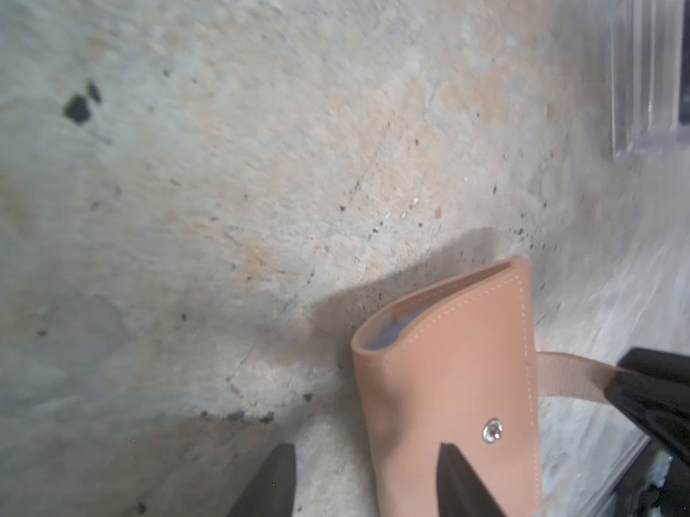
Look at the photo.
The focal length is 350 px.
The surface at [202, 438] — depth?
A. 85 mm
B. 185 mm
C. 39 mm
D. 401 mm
A.
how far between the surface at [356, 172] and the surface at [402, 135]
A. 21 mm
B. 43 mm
A.
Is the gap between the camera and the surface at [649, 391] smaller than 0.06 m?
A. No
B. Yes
A.
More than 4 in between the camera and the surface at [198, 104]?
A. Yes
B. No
B.
